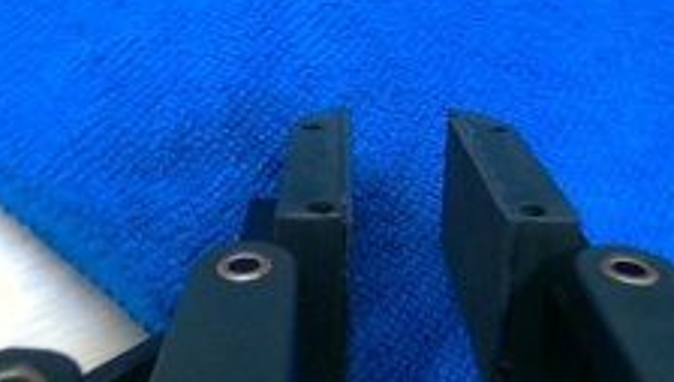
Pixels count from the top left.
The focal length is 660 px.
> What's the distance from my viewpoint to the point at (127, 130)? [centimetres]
I'd say 11.9 centimetres.
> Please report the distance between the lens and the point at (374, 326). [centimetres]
Close to 11.3 centimetres.
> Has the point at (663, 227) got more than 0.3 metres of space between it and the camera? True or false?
false
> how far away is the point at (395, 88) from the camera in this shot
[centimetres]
Around 13.8 centimetres.
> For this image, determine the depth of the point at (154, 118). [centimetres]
Its depth is about 12.0 centimetres.
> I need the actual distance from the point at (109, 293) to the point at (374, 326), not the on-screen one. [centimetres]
It comes to 4.4 centimetres.
